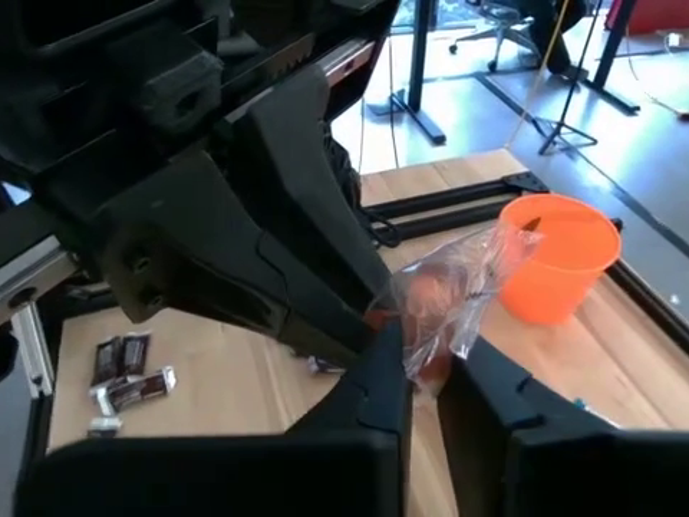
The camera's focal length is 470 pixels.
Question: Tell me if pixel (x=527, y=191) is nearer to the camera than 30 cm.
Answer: No.

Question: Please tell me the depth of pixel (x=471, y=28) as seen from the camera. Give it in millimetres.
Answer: 3450 mm.

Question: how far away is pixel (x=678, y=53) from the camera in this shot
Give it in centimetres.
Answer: 354.0 cm.

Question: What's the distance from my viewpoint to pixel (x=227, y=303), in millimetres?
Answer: 131 mm.

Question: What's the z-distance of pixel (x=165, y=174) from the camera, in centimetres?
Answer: 10.4 cm.

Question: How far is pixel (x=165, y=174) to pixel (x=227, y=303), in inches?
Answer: 1.6 in.

